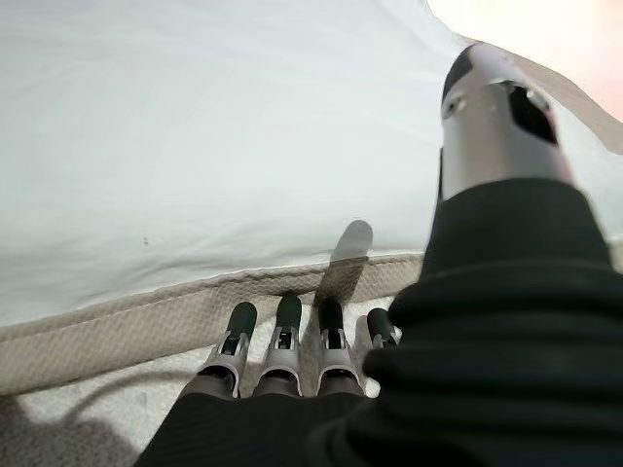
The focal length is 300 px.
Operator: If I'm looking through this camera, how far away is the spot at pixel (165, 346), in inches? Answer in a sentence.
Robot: Looking through the camera, the spot at pixel (165, 346) is about 4.2 in away.
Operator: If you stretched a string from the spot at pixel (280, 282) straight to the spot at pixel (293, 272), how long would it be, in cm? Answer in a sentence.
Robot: The direct distance between the spot at pixel (280, 282) and the spot at pixel (293, 272) works out to 0.6 cm.
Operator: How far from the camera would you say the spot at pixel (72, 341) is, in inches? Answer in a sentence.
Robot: From where the picture was taken, the spot at pixel (72, 341) is about 3.8 in away.
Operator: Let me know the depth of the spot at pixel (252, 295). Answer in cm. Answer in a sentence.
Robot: The range from the camera to the spot at pixel (252, 295) is 11.3 cm.
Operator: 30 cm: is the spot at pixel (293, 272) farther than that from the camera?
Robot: no
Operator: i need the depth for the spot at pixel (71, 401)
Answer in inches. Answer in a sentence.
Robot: The spot at pixel (71, 401) appears at a camera distance of 3.8 in.
